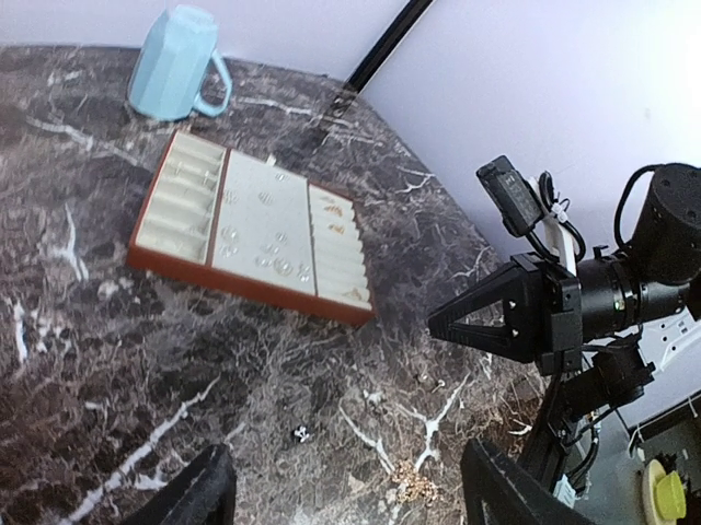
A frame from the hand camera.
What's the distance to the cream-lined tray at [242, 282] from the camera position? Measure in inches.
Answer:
Approx. 10.8 inches.
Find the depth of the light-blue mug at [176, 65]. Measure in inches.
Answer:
Approx. 12.3 inches.
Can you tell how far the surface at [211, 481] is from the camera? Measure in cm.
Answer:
Approx. 7.3 centimetres.
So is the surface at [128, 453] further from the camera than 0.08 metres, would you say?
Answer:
Yes.
